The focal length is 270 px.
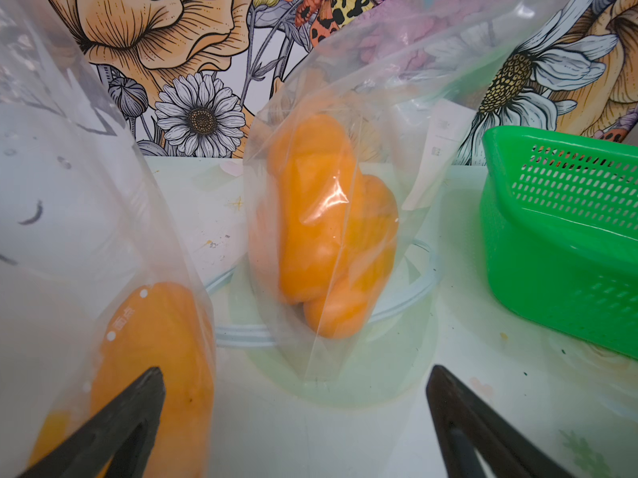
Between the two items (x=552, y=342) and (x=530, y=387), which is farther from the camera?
(x=552, y=342)

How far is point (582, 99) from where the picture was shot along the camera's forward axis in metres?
0.458

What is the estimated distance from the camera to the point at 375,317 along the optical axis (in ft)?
0.807

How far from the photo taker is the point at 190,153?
409mm

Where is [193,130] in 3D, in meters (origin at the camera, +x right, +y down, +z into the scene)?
(-0.191, -0.154, 0.389)

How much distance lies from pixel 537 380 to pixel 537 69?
419 mm

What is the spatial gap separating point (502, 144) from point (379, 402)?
33.4 centimetres

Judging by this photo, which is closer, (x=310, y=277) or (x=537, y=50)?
(x=310, y=277)

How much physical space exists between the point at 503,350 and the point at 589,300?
6.9cm

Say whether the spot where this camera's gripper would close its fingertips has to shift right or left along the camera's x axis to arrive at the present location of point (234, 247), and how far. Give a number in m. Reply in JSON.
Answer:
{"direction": "left", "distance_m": 0.085}

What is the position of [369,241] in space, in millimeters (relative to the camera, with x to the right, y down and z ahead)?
(31, 1, 177)

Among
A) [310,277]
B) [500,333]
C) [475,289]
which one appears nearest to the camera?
[310,277]

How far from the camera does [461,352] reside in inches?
9.24

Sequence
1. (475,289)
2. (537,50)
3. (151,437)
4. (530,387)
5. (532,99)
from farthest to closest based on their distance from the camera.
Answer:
(532,99) → (537,50) → (475,289) → (530,387) → (151,437)

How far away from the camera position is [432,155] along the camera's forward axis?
0.605ft

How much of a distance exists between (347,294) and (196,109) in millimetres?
348

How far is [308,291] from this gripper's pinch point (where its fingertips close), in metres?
0.076

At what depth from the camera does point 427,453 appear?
0.593ft

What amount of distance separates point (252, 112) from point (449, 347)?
366 mm

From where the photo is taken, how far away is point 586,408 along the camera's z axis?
0.710ft

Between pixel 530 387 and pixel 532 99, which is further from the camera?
pixel 532 99

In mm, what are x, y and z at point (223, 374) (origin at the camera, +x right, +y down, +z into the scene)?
(-71, 93, 195)

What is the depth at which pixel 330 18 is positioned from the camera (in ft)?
1.094

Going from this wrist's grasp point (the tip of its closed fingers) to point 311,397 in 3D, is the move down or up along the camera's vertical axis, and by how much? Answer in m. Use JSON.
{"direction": "down", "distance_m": 0.057}

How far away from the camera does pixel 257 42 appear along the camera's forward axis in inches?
13.20

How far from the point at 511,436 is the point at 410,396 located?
150mm

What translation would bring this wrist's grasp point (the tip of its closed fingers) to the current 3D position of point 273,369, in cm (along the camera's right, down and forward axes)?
(-2.8, 4.4, 10.6)
